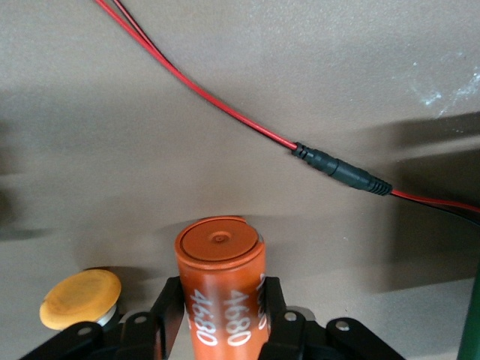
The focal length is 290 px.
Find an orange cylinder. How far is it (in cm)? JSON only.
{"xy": [223, 288], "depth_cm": 12.7}
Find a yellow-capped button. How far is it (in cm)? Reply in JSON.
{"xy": [79, 299], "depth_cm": 15.2}
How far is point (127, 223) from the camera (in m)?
0.16
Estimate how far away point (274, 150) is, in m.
0.15
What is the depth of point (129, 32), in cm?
12.6
